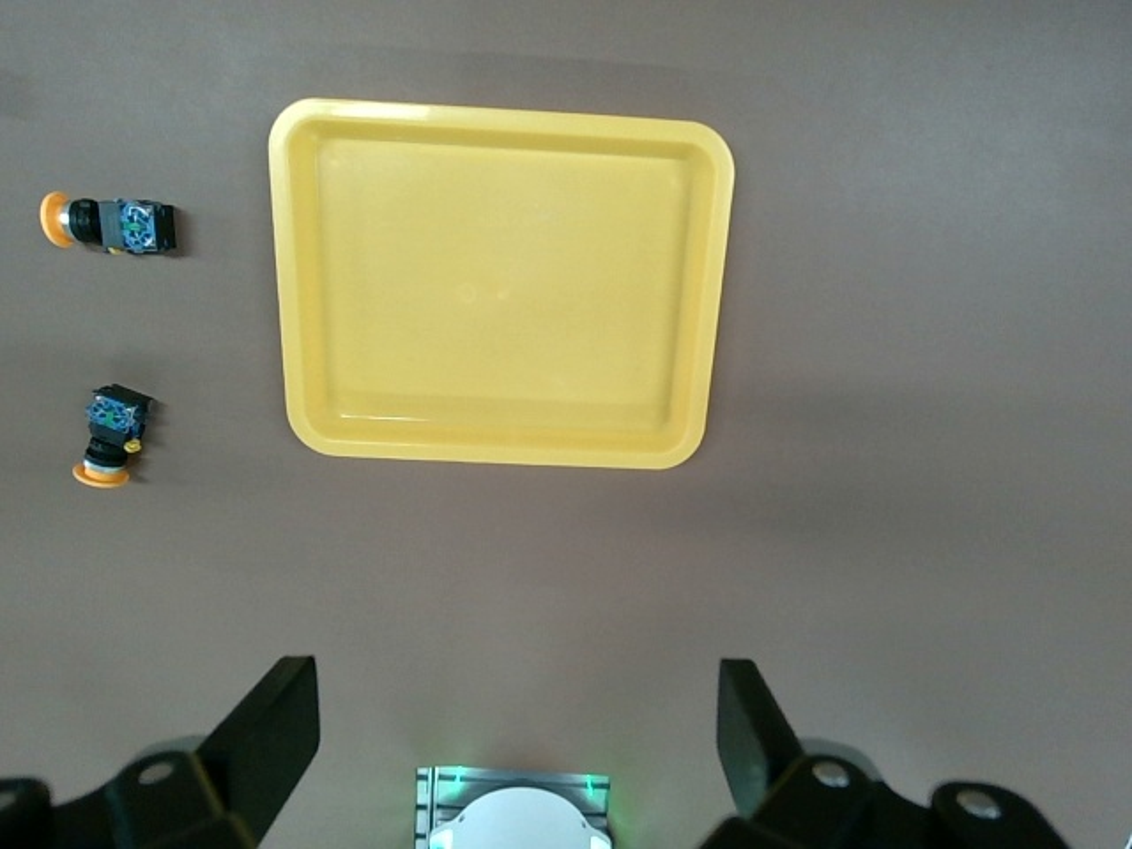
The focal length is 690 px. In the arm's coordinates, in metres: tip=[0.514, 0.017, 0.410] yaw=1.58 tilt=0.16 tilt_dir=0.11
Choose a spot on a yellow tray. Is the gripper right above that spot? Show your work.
Yellow tray: pixel (496, 117)
Where the gripper would land: (543, 362)
Error right in the picture: about -0.029 m
Error up in the picture: about 0.180 m
Picture right, in the arm's axes = (cos(yaw), sin(yaw)) = (cos(1.58), sin(1.58)) = (-0.009, 1.000)
Picture up, in the arm's axes = (-sin(yaw), cos(yaw)) = (-1.000, -0.009)
Move = error right * picture right + error up * picture up = -0.029 * (-0.009, 1.000) + 0.180 * (-1.000, -0.009) = (-0.180, -0.031) m
Target = tip + move = (0.514, 0.017) + (-0.180, -0.031) = (0.334, -0.014) m
Distance to move = sqrt((-0.180)^2 + (-0.031)^2) = 0.183 m
Lined up (within 0.02 m)? 0.183 >= 0.02, so no
